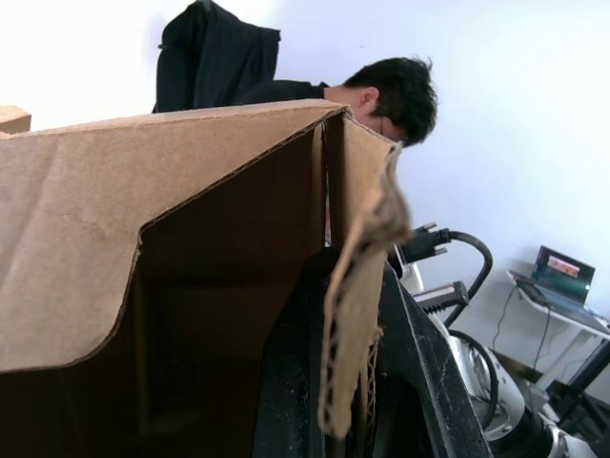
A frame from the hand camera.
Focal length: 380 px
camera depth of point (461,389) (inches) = 2.4
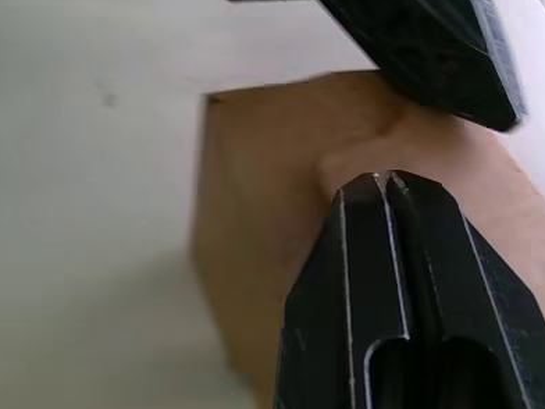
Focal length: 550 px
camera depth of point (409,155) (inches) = 4.6
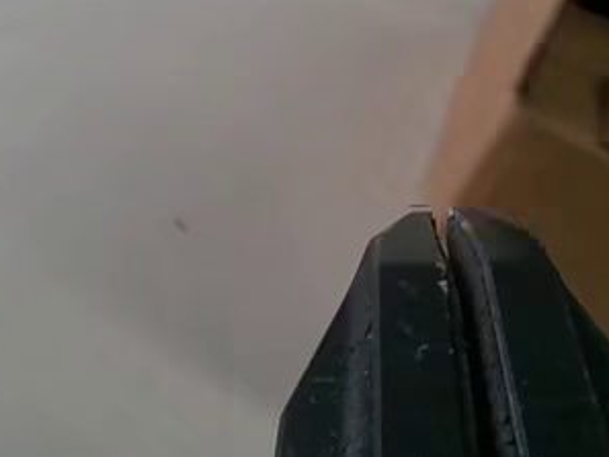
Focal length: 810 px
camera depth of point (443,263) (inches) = 3.0
